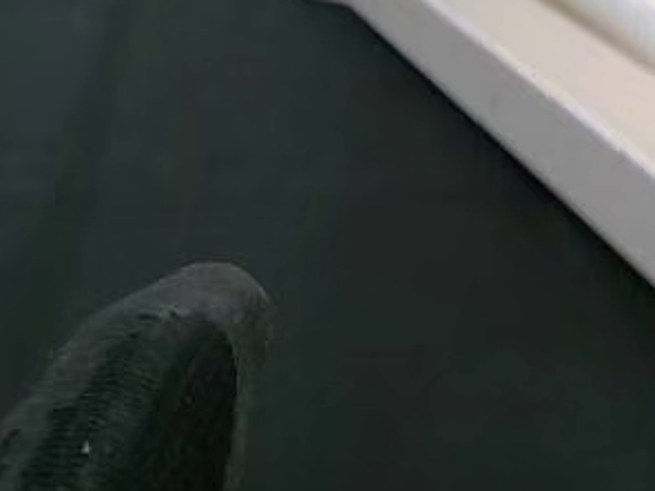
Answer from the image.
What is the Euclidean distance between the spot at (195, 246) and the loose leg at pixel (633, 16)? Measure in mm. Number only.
156
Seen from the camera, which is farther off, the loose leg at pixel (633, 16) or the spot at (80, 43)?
spot at (80, 43)
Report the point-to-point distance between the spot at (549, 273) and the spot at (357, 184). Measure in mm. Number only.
74
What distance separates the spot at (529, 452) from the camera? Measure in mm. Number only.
205
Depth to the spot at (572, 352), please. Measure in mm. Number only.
233
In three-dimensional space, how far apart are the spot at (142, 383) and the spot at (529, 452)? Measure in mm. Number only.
148
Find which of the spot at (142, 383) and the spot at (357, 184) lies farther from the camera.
spot at (357, 184)
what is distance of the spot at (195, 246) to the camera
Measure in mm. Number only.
270
